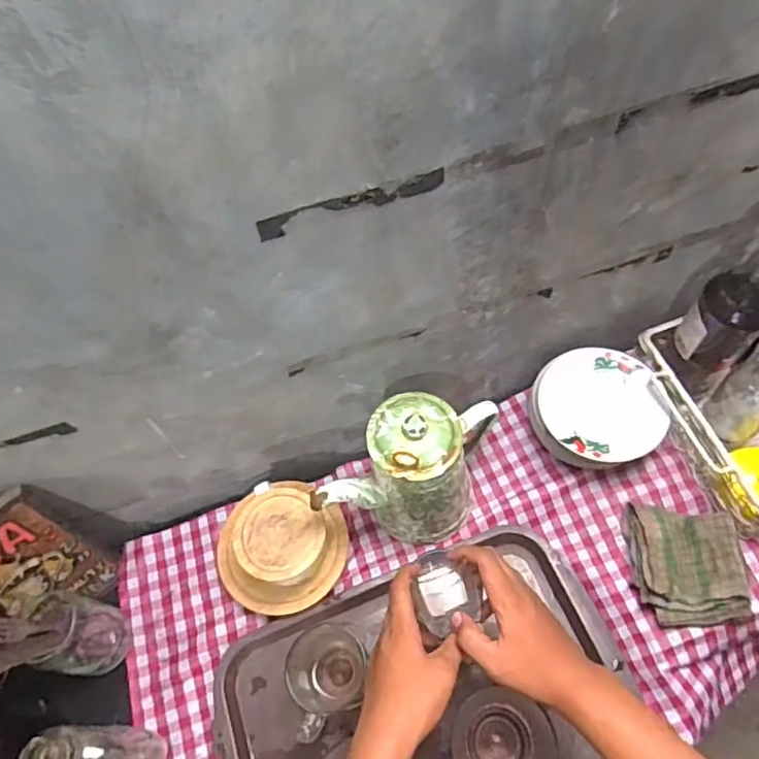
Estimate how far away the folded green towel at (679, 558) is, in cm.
65.4
